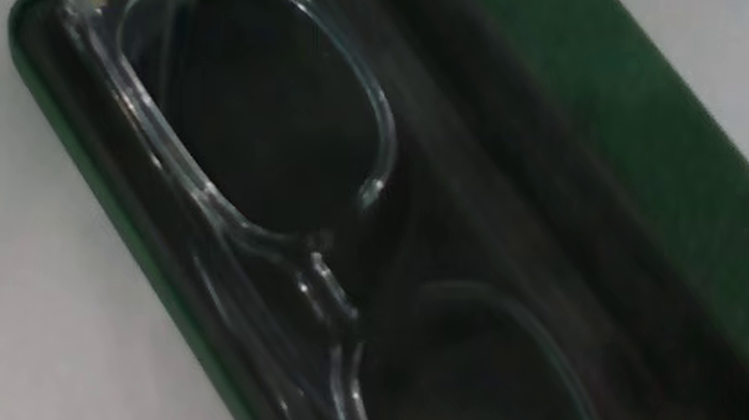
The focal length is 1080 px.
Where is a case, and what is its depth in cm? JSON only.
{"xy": [458, 248], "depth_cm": 20.0}
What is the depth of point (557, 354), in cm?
19.6
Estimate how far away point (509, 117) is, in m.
0.169
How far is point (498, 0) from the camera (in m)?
0.151
